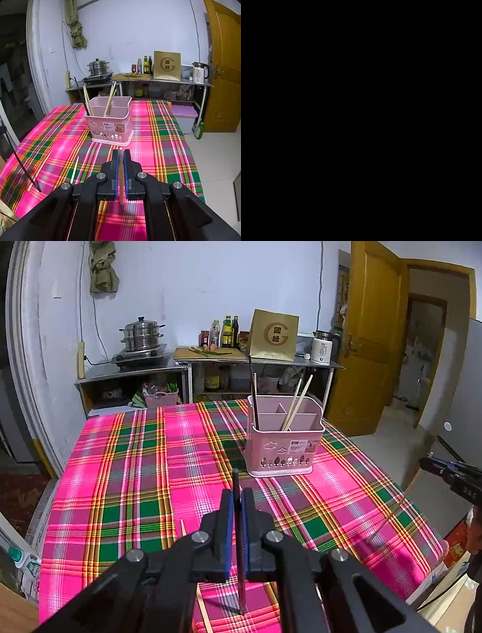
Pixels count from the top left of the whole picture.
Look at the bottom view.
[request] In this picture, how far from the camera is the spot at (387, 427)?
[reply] About 2.25m
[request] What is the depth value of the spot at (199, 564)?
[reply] About 0.07m
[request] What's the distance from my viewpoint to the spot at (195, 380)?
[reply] About 1.53m
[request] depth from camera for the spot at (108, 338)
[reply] About 1.28m
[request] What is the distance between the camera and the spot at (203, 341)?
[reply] About 1.49m
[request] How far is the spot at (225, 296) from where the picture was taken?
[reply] About 1.36m
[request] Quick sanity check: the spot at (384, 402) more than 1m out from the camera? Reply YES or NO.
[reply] YES
